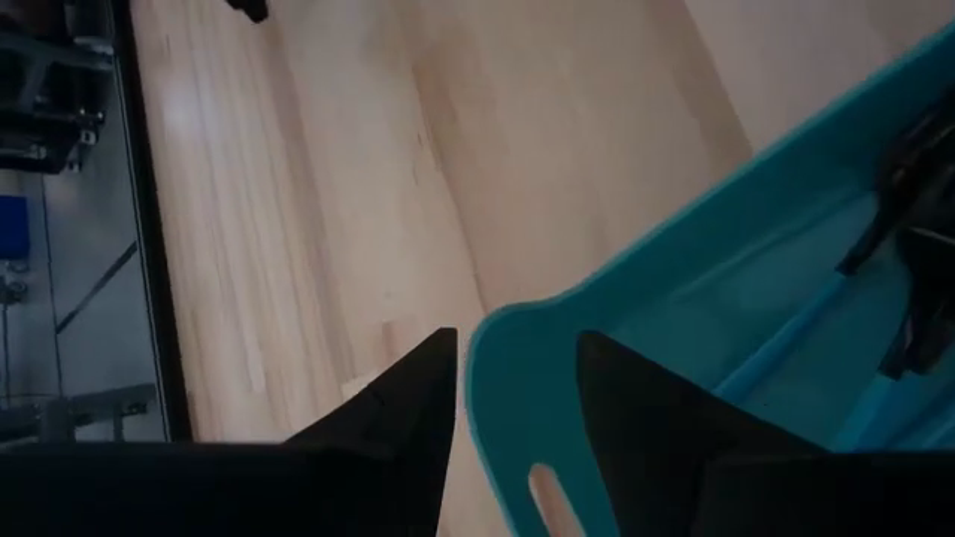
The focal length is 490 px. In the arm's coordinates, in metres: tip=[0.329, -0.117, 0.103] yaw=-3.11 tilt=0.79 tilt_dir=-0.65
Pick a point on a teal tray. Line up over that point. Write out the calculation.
Teal tray: pixel (697, 293)
Spot straight below the gripper: (669, 344)
Error right in the picture: about 0.012 m
Error up in the picture: about 0.020 m
Picture right, in the arm's axes = (cos(yaw), sin(yaw)) = (cos(-3.11), sin(-3.11)) = (-1.000, -0.032)
Picture up, in the arm's axes = (-sin(yaw), cos(yaw)) = (0.032, -1.000)
Move = error right * picture right + error up * picture up = 0.012 * (-1.000, -0.032) + 0.020 * (0.032, -1.000) = (-0.011, -0.020) m
Target = tip + move = (0.329, -0.117) + (-0.011, -0.020) = (0.318, -0.137) m
Distance to move = sqrt((-0.011)^2 + (-0.020)^2) = 0.023 m
Lined up already (within 0.02 m)? 0.023 >= 0.02, so no
